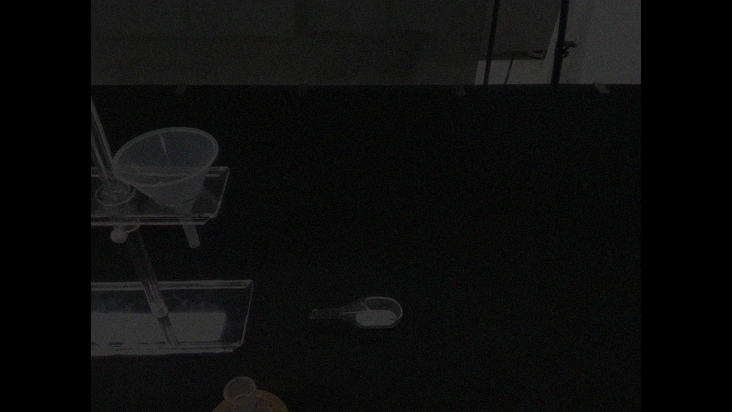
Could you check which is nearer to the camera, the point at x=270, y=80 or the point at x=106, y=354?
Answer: The point at x=106, y=354.
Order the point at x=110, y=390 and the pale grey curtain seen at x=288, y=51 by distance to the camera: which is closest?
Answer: The point at x=110, y=390.
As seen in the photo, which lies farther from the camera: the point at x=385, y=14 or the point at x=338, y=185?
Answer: The point at x=385, y=14.
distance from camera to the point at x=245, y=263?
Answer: 67.6 cm.
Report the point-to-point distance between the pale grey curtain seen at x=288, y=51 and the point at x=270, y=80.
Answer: 10.0 cm.
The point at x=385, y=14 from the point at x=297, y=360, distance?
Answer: 104.9 cm.
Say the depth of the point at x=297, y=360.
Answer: 56.8 cm.
